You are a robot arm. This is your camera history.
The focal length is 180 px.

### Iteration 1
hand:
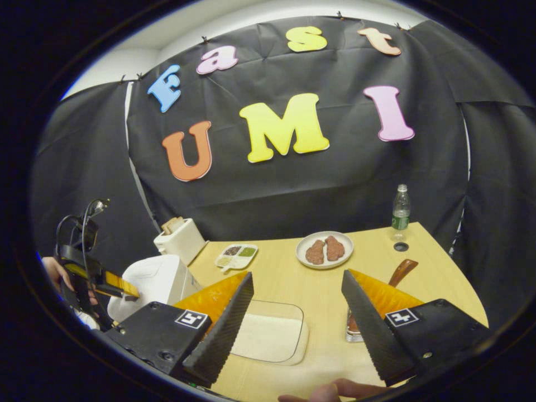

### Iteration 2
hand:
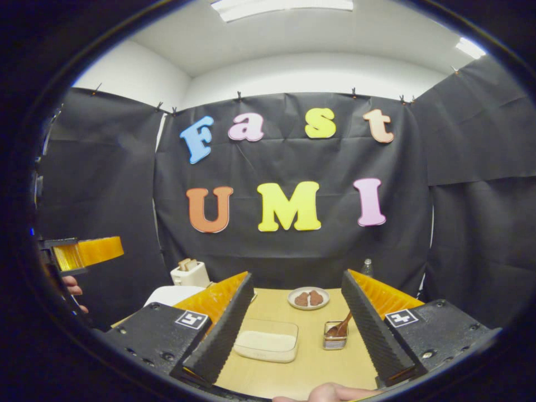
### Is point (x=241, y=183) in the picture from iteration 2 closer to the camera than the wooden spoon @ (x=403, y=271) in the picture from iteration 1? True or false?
False

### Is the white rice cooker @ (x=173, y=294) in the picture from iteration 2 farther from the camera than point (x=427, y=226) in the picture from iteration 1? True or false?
False

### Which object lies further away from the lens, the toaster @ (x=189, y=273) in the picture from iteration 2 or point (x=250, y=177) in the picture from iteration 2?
Point (x=250, y=177) in the picture from iteration 2

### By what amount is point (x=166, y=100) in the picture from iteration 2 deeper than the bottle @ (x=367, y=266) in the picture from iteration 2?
Approx. 41.1 cm

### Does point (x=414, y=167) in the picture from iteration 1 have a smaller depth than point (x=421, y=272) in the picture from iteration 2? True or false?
True

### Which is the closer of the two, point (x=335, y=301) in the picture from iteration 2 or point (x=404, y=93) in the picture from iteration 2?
Point (x=335, y=301) in the picture from iteration 2

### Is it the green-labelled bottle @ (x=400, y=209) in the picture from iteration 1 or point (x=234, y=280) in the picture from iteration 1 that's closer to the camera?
Point (x=234, y=280) in the picture from iteration 1

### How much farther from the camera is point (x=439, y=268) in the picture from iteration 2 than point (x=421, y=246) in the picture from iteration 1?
20.9 cm

